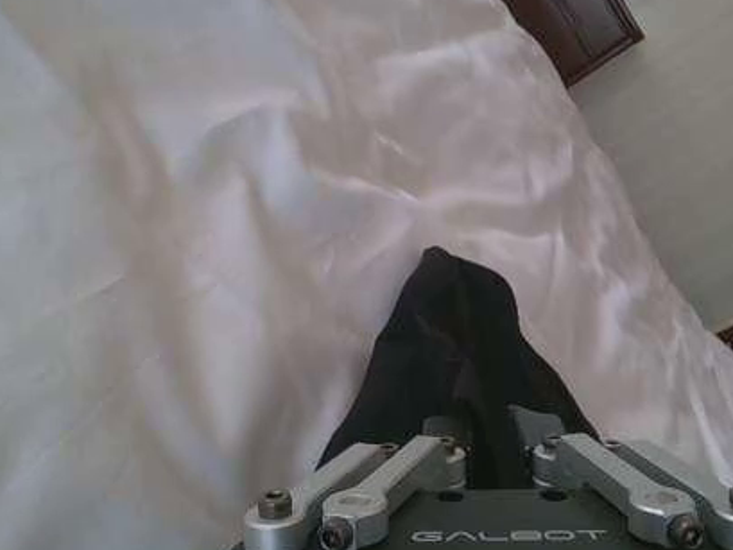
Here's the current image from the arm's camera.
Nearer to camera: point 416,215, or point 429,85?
That would be point 416,215.
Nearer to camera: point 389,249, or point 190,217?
That would be point 190,217.
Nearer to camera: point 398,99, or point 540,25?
That would be point 398,99.
